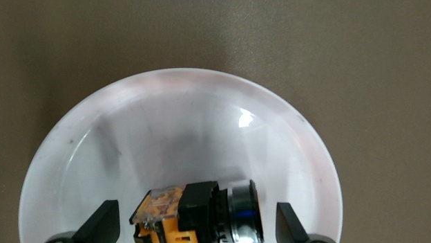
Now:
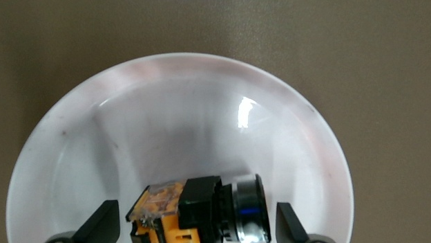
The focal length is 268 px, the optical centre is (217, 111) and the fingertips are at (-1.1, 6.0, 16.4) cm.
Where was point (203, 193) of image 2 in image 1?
[201, 198]
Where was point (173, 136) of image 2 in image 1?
[173, 143]
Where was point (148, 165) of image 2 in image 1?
[149, 170]
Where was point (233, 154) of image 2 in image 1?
[229, 160]
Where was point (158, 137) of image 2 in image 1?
[159, 145]
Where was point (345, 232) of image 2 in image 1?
[335, 233]
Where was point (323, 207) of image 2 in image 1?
[315, 210]
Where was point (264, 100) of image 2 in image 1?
[259, 111]
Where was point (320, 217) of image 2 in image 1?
[311, 219]
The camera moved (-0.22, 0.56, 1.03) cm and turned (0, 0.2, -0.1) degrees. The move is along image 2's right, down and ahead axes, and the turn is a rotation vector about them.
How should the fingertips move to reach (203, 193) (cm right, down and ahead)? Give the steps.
Same point in image 1: (201, 198)
Lens distortion: small
Corrected for the turn = (201, 198) rotated by (0, -0.2, 0.1) degrees = (200, 198)
Disparity in y = 198 - 193 = 5 px, too small to triangulate
Depth: about 13.0 cm
Right of the camera = (x - centre x) * depth / focal length = (203 - 217) * 13.0 / 268 = -0.7 cm
Down from the camera = (y - centre y) * depth / focal length = (193 - 111) * 13.0 / 268 = 4.0 cm
Offset = (right, down, depth) - fingertips = (-0.7, 4.0, 13.0) - (-1.1, 6.0, 16.4) = (0.4, -2.0, -3.4) cm
Between the fingers? no
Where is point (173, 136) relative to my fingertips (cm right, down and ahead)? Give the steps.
Same point in image 1: (173, 143)
Lens distortion: small
Corrected for the turn = (173, 143) rotated by (0, -0.2, 0.1) degrees = (172, 143)
Disparity in y = 143 - 136 = 7 px, too small to triangulate
Depth: about 15.2 cm
Right of the camera = (x - centre x) * depth / focal length = (173 - 217) * 15.2 / 268 = -2.5 cm
Down from the camera = (y - centre y) * depth / focal length = (136 - 111) * 15.2 / 268 = 1.4 cm
Offset = (right, down, depth) - fingertips = (-2.5, 1.4, 15.2) - (-1.1, 6.0, 16.4) = (-1.4, -4.6, -1.2) cm
Between the fingers? no
